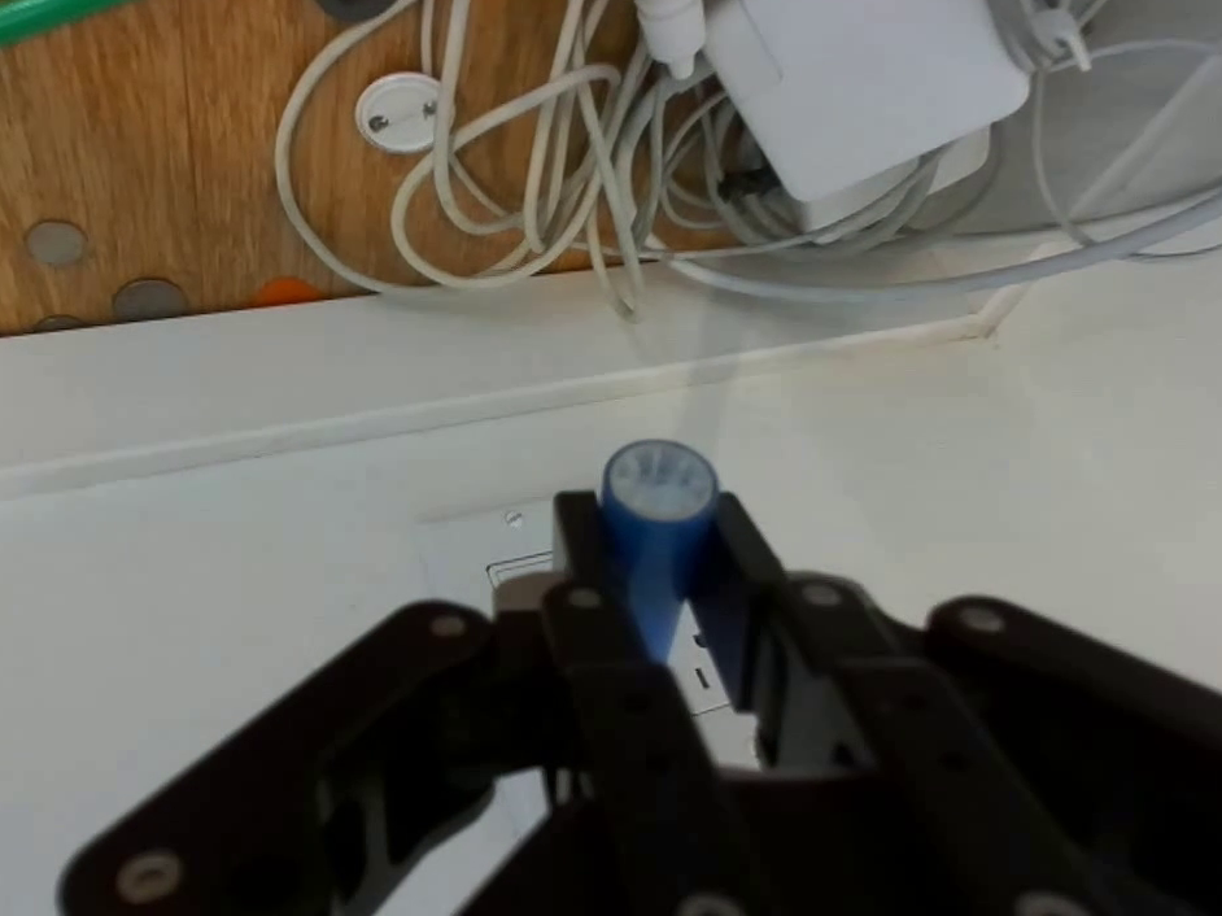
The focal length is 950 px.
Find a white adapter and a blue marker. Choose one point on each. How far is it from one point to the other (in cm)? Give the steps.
White adapter: at (864, 68), depth ~ 29.0 cm
Blue marker: at (657, 476), depth ~ 15.8 cm
Difference in the image plane ~ 15.0 cm
Depth difference = 29.0 - 15.8 = 13.2 cm
Total distance = sqrt(difference in the image plane**2 + depth difference**2) = sqrt(15.0**2 + 13.2**2) = 20.0 cm
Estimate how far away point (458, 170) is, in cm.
33.0
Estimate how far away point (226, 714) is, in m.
0.278
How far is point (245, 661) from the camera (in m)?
0.288
